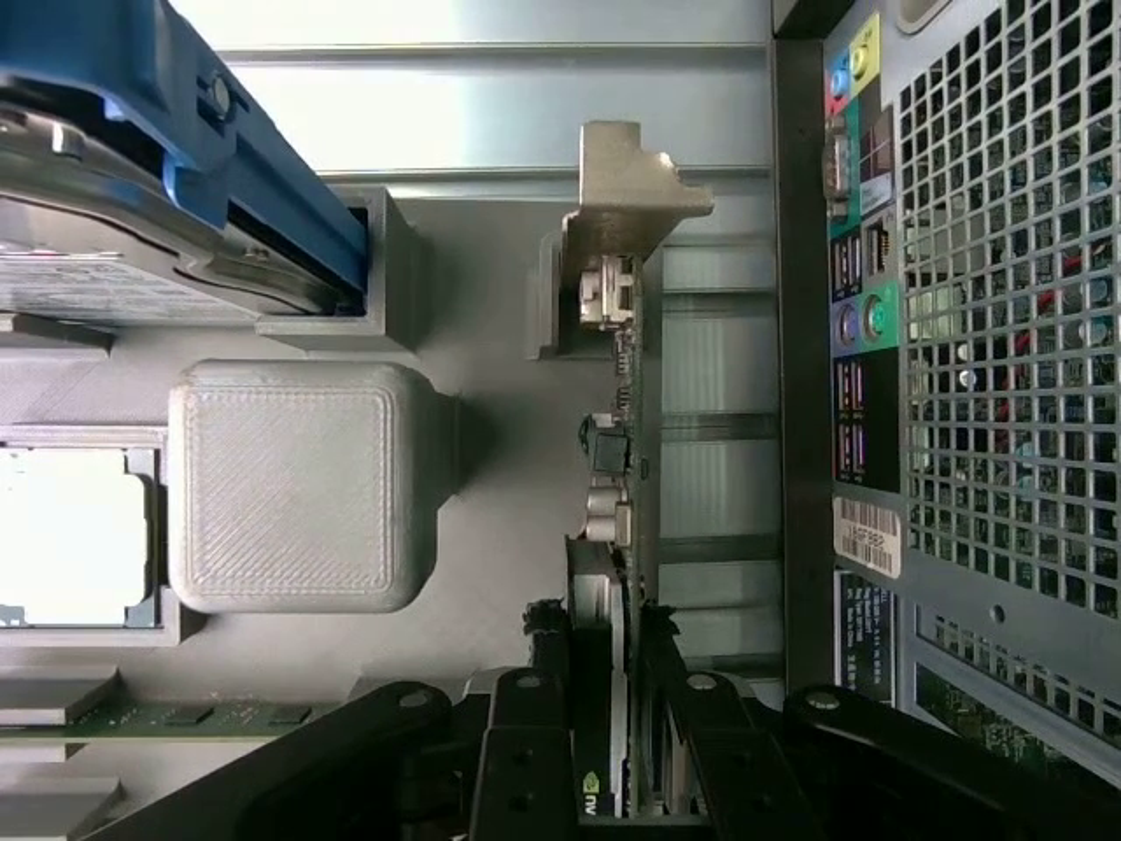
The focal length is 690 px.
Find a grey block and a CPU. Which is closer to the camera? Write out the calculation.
Grey block: pixel (298, 487), depth ≈ 7.5 cm
CPU: pixel (70, 535), depth ≈ 19.4 cm
Comparison: 7.5 < 19.4
Closer to the camera: grey block
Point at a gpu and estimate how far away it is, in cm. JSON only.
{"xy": [626, 568], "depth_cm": 14.6}
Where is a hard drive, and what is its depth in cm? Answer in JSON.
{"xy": [105, 244], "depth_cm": 10.3}
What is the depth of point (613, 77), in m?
0.219
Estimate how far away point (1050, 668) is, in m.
0.122
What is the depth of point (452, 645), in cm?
21.5
